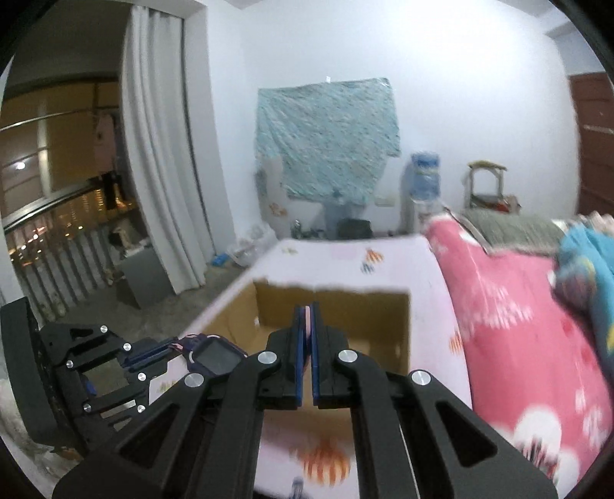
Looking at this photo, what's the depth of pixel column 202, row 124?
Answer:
60.8 in
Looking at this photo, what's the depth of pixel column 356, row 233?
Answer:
69.9 in
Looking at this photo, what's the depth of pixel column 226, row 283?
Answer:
63.5 in
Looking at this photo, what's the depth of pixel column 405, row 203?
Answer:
77.7 in
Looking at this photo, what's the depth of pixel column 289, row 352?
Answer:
3.4 in
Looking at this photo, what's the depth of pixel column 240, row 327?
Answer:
16.5 in
